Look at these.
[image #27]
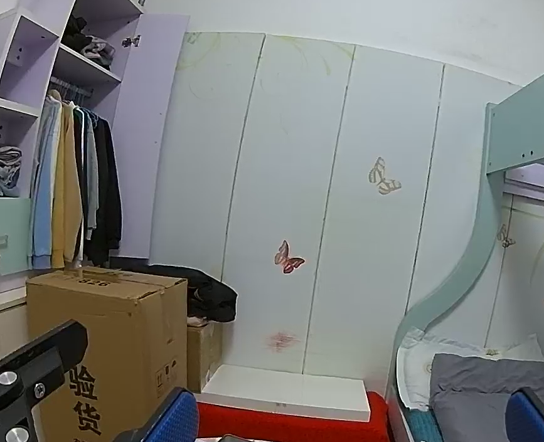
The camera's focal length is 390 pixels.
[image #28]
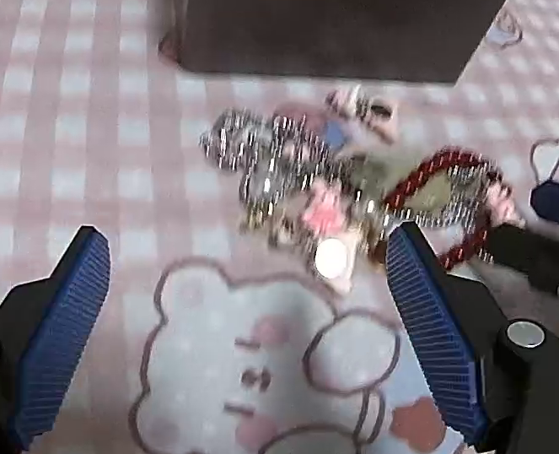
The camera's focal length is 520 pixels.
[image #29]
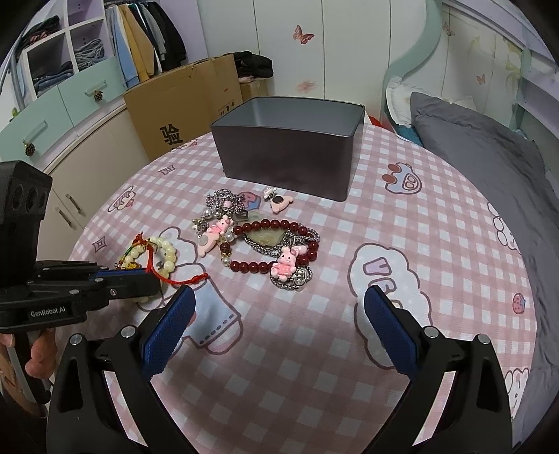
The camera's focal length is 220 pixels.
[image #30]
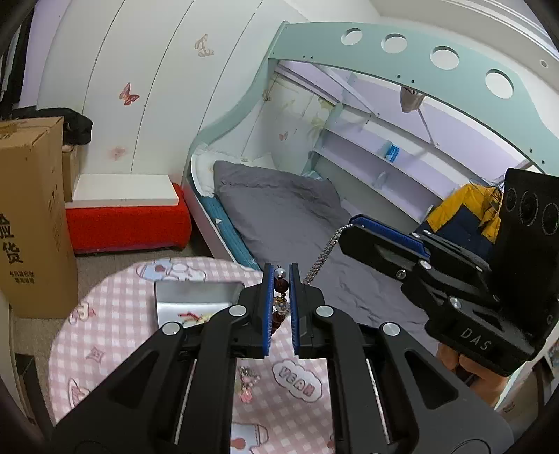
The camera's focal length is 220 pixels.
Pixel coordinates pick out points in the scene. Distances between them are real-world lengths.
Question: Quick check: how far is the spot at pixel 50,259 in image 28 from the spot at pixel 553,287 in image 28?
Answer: ~0.16 meters

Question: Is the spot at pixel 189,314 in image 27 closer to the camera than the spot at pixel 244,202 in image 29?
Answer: Nope

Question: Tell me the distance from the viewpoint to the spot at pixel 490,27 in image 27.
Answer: ~1.46 meters

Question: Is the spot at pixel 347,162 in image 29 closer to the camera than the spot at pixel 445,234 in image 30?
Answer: Yep

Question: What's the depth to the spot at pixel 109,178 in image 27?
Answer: ~1.47 meters

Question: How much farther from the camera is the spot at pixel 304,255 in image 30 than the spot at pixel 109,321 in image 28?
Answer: 0.81 meters

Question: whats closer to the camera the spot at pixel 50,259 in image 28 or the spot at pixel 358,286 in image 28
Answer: The spot at pixel 50,259 in image 28

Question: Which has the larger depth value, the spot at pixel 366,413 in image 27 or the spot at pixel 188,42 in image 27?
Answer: The spot at pixel 188,42 in image 27

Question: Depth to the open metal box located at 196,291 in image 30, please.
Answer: ~0.31 meters

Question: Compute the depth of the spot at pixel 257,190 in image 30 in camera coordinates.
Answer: ~1.29 meters

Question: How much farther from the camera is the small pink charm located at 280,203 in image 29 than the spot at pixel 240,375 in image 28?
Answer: 0.04 meters

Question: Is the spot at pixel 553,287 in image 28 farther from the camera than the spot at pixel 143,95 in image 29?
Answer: Nope

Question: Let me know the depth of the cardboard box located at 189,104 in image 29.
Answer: ~0.67 meters

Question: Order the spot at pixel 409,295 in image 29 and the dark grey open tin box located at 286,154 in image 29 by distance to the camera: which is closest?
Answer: The spot at pixel 409,295 in image 29

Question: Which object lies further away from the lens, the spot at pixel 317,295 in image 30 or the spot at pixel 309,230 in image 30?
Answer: The spot at pixel 309,230 in image 30

